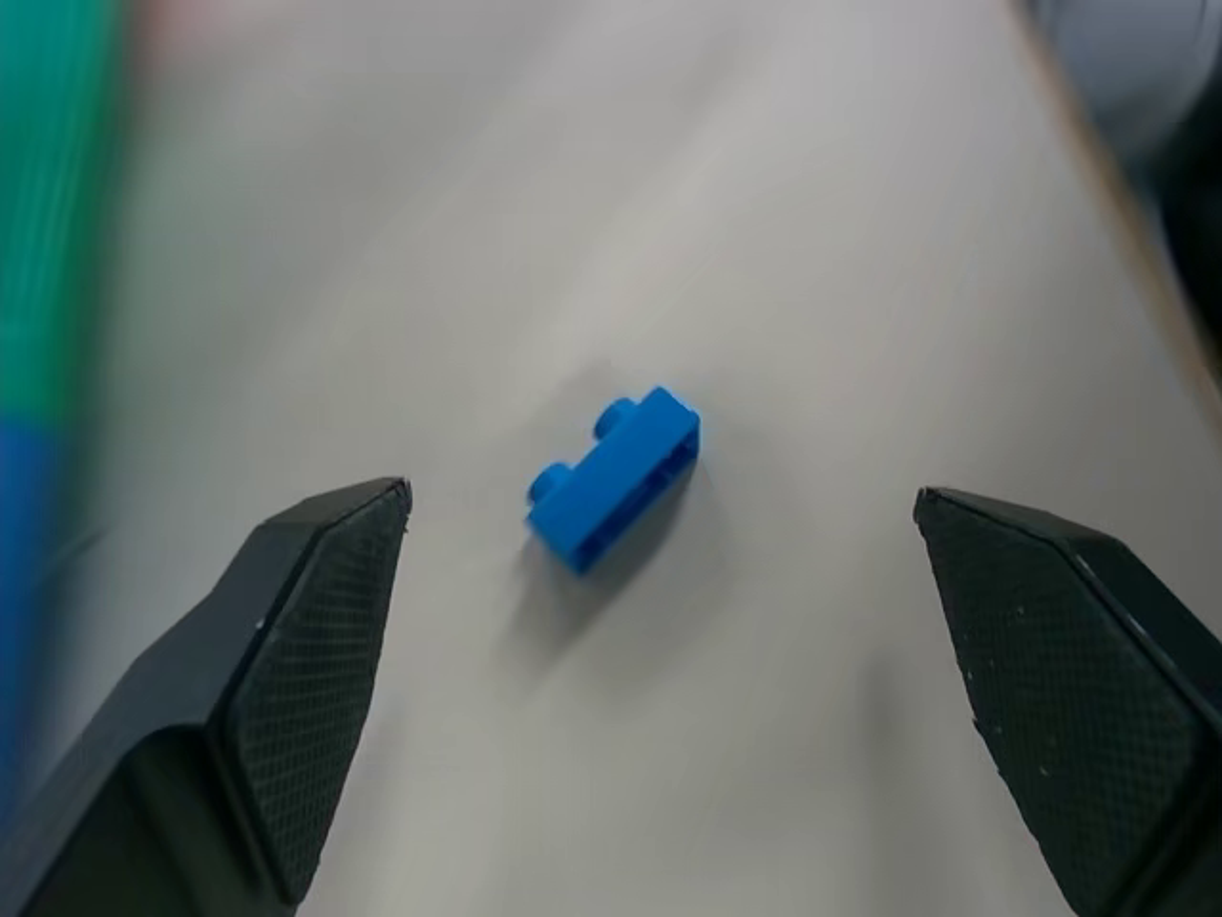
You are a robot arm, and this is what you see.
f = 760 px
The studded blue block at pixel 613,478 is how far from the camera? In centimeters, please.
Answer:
12.8 cm
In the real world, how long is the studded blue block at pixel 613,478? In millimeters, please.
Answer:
34 mm
